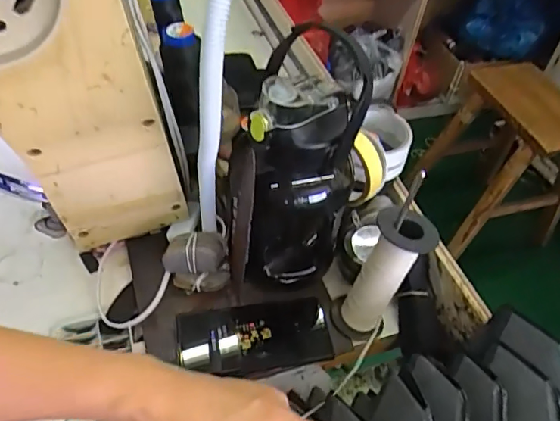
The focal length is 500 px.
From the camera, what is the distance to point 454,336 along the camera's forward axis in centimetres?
53.6

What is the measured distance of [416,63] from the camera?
2168 millimetres

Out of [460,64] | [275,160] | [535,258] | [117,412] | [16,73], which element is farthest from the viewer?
[460,64]

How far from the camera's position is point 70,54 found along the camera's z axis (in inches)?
14.77

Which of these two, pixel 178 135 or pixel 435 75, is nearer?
pixel 178 135

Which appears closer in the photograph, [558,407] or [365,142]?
[558,407]

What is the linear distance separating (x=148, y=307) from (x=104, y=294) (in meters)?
0.062

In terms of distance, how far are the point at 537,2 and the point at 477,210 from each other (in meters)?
1.039

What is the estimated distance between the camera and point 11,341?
29.7cm

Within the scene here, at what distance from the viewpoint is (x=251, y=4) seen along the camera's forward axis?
995 millimetres

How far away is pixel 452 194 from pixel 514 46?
0.649 m

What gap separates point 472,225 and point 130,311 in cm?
123.3

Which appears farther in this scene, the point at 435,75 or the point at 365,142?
the point at 435,75

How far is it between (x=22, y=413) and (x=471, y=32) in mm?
2250

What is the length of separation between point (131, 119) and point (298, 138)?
6.06 inches

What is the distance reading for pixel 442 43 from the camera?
2162 mm

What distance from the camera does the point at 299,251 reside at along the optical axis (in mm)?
550

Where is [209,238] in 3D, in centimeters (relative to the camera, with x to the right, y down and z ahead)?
(-7.6, 3.0, 53.7)

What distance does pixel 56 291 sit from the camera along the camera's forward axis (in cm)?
54.8

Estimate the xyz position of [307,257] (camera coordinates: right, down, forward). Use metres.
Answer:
(0.031, 0.052, 0.553)

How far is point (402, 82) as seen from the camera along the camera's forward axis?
6.744 feet

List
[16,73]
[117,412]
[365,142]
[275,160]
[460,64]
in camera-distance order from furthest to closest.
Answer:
[460,64], [365,142], [275,160], [16,73], [117,412]

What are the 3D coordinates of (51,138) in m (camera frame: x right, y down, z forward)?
(-0.199, -0.062, 0.436)
